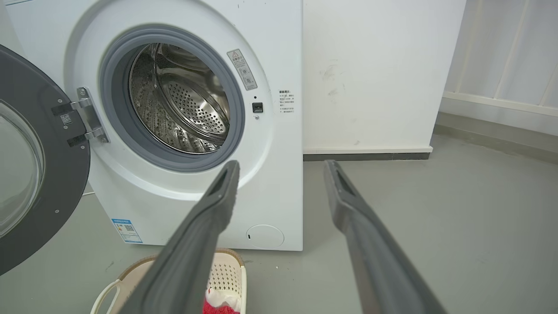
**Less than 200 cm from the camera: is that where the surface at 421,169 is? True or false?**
True.

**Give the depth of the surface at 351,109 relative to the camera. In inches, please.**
It's 40.2 in away.

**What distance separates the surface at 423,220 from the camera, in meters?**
The depth is 0.765 m.

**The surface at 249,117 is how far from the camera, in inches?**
That's 19.2 in.

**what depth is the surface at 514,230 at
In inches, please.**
Around 26.9 in.

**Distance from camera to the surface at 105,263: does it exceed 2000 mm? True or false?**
False.

